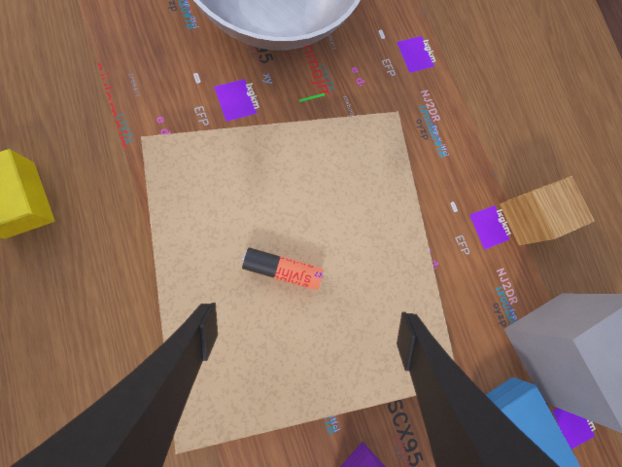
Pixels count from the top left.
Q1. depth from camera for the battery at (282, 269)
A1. approx. 212mm

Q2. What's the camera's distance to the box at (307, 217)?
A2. approx. 234mm

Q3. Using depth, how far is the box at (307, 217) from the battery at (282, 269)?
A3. approx. 43mm

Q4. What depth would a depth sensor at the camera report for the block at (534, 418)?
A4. approx. 228mm

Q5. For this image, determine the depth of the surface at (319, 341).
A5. approx. 221mm

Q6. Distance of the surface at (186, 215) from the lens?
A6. approx. 223mm

